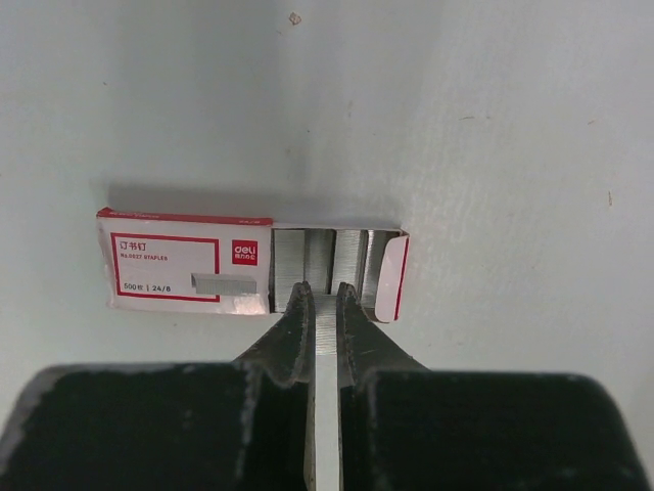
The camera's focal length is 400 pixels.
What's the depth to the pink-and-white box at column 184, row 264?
Somewhere near 15.1 centimetres.
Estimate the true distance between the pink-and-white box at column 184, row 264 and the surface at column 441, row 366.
I'd say 12.1 centimetres.
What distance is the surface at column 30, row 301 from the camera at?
About 17.1 centimetres from the camera.
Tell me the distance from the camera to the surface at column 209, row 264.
About 15.2 centimetres from the camera.
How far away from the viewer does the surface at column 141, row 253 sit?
Somewhere near 15.0 centimetres.
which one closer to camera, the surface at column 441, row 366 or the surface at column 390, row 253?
The surface at column 390, row 253 sits closer.
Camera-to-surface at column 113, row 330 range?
Estimated at 17.5 centimetres.
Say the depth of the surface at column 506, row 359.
About 18.2 centimetres from the camera.
